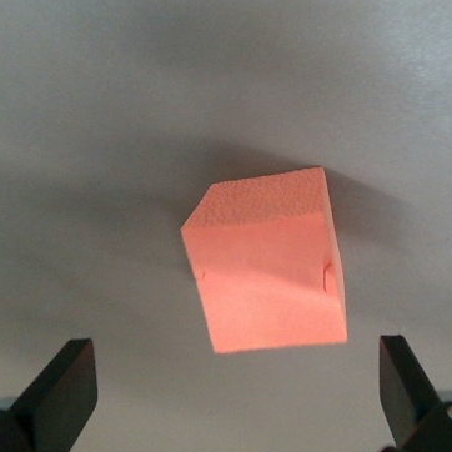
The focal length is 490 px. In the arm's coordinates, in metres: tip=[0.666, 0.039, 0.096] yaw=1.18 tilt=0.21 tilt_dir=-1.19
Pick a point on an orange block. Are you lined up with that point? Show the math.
Orange block: at (260, 237)
Where the gripper would land: (256, 293)
Gap right in the image ≈ 0.001 m
Gap up in the image ≈ 0.025 m
Image right, in the arm's axes = (cos(yaw), sin(yaw)) = (cos(1.18), sin(1.18)) = (0.381, 0.925)
Image up, in the arm's axes = (-sin(yaw), cos(yaw)) = (-0.925, 0.381)
Move = gap right · image right + gap up · image up = 0.001 · (0.381, 0.925) + 0.025 · (-0.925, 0.381) = (-0.023, 0.010) m
New position = tip + move = (0.666, 0.039) + (-0.023, 0.010) = (0.643, 0.049) m
Length of the move = √((-0.023)² + 0.010²) = 0.025 m
Lined up (within 0.02 m)? 0.025 ≥ 0.02, so no
